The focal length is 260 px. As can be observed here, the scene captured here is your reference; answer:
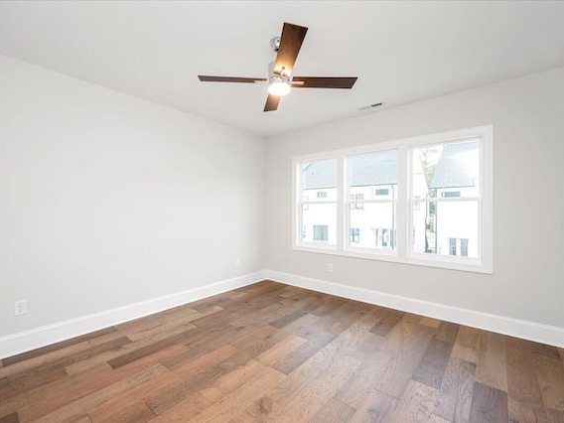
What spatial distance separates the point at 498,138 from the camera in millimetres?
3053

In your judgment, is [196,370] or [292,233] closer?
[196,370]

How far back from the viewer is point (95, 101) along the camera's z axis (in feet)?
9.50

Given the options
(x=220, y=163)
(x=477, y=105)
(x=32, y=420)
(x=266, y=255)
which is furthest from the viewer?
(x=266, y=255)

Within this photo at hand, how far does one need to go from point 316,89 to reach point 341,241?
2283 millimetres

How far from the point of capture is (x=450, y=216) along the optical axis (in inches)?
136

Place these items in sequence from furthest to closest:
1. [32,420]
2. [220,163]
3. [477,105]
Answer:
[220,163], [477,105], [32,420]

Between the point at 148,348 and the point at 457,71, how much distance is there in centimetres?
417

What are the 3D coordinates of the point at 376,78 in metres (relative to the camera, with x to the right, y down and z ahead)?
(1.01, -1.43, 2.91)

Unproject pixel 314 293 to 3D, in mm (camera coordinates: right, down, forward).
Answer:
(510, 1330, 4333)

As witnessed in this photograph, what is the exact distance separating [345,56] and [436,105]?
1.65m

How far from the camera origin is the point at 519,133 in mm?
2949

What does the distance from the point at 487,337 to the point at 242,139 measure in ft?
14.1

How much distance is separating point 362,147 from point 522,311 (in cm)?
265

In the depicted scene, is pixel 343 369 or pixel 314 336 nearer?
pixel 343 369

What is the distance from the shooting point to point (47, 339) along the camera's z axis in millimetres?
2541

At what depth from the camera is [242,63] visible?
2534 millimetres

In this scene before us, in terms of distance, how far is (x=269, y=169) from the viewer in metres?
5.20

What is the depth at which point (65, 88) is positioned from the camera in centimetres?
266

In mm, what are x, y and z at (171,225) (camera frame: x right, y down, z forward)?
(-1565, 202, 3645)

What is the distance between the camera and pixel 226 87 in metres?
3.03

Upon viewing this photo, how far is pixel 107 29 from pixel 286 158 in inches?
129

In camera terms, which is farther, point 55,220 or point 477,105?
point 477,105
